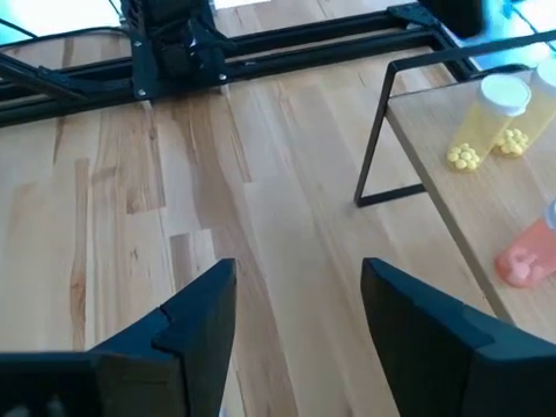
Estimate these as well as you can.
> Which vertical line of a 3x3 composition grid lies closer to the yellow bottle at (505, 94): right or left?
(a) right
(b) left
a
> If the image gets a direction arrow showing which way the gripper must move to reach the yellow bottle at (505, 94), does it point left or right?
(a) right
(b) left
a
